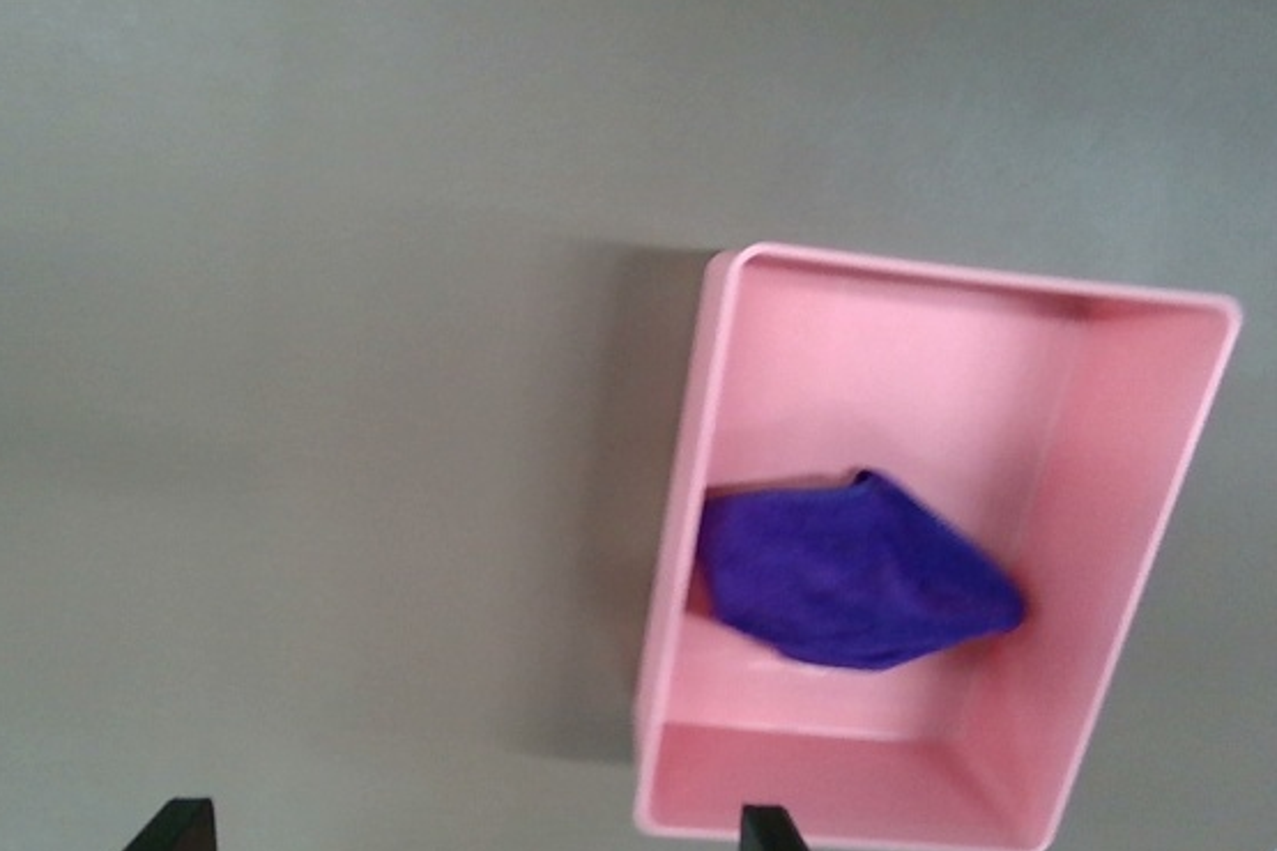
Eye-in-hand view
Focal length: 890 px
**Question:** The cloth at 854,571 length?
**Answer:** Approx. 17.2 centimetres.

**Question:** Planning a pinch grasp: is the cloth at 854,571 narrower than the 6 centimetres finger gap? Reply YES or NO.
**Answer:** NO.

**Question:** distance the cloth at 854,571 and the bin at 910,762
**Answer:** Approx. 15.5 centimetres.

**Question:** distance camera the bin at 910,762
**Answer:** Approx. 58.1 centimetres.

